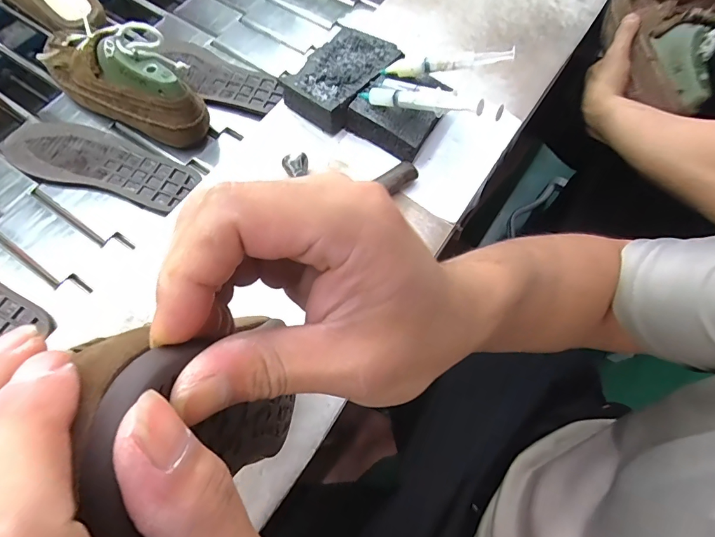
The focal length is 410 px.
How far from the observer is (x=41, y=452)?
0.266ft

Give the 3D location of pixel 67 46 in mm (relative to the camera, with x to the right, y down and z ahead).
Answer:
(-369, -282, 522)

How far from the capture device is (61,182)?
0.495 metres

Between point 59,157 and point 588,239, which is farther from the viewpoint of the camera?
point 59,157

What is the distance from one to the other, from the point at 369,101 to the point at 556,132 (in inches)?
25.38

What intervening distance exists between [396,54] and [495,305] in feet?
1.266

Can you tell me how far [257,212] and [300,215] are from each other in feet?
0.041

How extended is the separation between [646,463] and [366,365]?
0.833ft

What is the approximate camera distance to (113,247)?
0.467 meters

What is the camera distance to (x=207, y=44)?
0.607 m

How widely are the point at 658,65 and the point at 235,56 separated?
57.6cm

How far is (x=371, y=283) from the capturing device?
13.4cm

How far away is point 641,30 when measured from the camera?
55.4cm

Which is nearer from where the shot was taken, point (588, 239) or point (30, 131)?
point (588, 239)

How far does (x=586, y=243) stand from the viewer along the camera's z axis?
1.062ft

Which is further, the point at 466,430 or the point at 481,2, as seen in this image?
the point at 481,2

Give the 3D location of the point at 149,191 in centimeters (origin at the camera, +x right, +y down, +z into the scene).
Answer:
(-24.8, -9.1, 48.8)

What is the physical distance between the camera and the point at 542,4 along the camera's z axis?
0.583m

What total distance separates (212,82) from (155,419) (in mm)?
574

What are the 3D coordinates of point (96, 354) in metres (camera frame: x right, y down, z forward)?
(-0.076, 0.025, 0.118)

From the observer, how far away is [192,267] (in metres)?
0.118

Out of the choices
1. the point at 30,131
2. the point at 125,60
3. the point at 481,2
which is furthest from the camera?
the point at 481,2

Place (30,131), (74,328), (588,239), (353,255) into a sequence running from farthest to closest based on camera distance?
(30,131) > (74,328) > (588,239) > (353,255)
